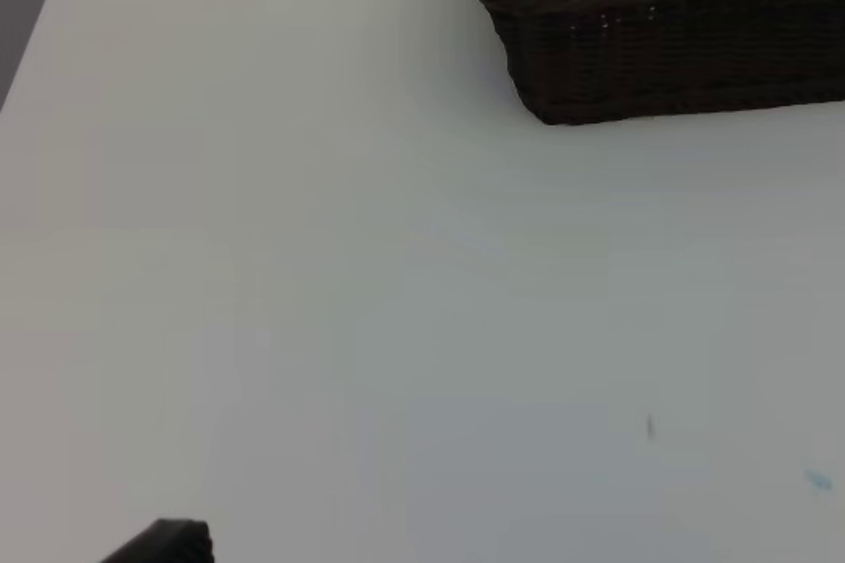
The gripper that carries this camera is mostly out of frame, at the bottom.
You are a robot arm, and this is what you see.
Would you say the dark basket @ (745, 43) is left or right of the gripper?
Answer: right
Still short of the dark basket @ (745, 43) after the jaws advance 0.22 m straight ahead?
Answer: Yes.
